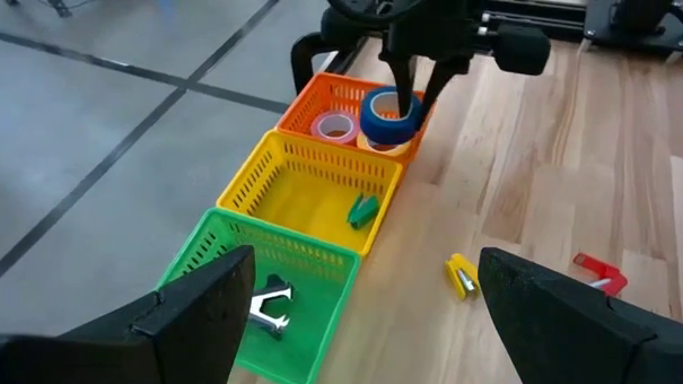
In the pointing direction, the distance still to close between the jaws and the orange basket at [344, 99] is 0.38 m.
